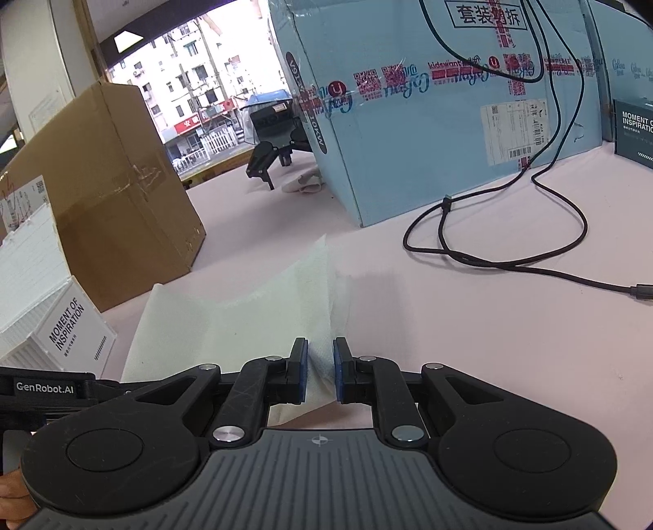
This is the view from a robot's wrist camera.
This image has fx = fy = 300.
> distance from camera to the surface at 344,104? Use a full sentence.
The surface at 344,104 lies at roughly 25.5 cm from the camera.
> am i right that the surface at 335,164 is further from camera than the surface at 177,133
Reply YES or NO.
NO
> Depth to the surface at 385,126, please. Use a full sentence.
The distance between the lens and the surface at 385,126 is 27.1 cm.
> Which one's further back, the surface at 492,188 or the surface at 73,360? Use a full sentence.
Between the surface at 492,188 and the surface at 73,360, the more distant from the lens is the surface at 492,188.
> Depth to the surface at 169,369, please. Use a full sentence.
Measured from the camera, the surface at 169,369 is 18.0 cm away.
